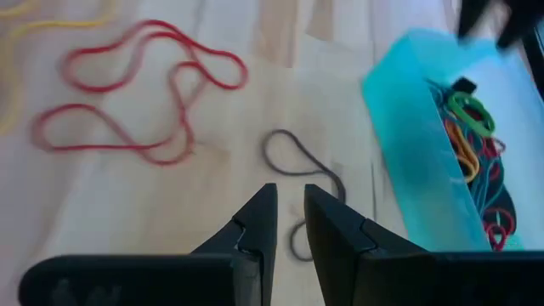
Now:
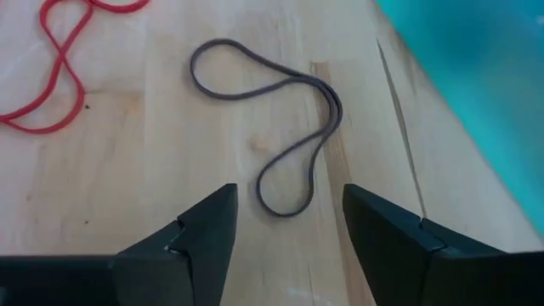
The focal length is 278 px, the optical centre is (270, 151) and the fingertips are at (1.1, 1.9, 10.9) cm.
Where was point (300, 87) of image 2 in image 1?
[325, 178]
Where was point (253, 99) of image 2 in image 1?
[297, 178]
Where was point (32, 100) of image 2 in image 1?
[161, 140]
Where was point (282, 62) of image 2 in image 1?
[318, 158]
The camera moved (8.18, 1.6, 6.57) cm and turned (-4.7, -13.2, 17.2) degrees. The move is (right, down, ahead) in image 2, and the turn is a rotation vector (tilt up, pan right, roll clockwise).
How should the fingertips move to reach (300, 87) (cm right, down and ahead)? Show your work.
In image 1: (325, 178)
Lens distortion: small
Without the rotation = (325, 178) rotated by (4.7, 13.2, -17.2) degrees = (398, 128)
Disparity in x = 398 − 300 = 98 px
Pixels from centre = 398 − 270 = 128 px
Depth = (focal length × move right − pixels from centre × move ahead) ÷ disparity = (278 × 8.18 − 128 × 6.57) ÷ 98 = (2274.04 − 840.96) ÷ 98 = 1433.08 ÷ 98 = 14.6 cm
Right of the camera = (x − centre x) × depth ÷ focal length = (300 − 270) × 14.6 ÷ 278 = 1.6 cm
Down from the camera = (y − centre y) × depth ÷ focal length = (87 − 151) × 14.6 ÷ 278 = -3.4 cm
From the fingertips = (right, down, depth) − fingertips = (1.6, -3.4, 14.6) − (1.1, 1.9, 10.9) = (0.5, -5.3, 3.7) cm
Between the fingers? no
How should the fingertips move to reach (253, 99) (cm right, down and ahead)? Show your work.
In image 1: (297, 178)
Lens distortion: small
Without the rotation = (297, 178) rotated by (4.7, 13.2, -17.2) degrees = (367, 137)
Disparity in x = 367 − 253 = 114 px
Pixels from centre = 367 − 270 = 97 px
Depth = (focal length × move right − pixels from centre × move ahead) ÷ disparity = (278 × 8.18 − 97 × 6.57) ÷ 114 = (2274.04 − 637.29) ÷ 114 = 1636.75 ÷ 114 = 14.4 cm
Right of the camera = (x − centre x) × depth ÷ focal length = (253 − 270) × 14.4 ÷ 278 = -0.9 cm
Down from the camera = (y − centre y) × depth ÷ focal length = (99 − 151) × 14.4 ÷ 278 = -2.7 cm
From the fingertips = (right, down, depth) − fingertips = (-0.9, -2.7, 14.4) − (1.1, 1.9, 10.9) = (-2.0, -4.6, 3.5) cm
Between the fingers? no
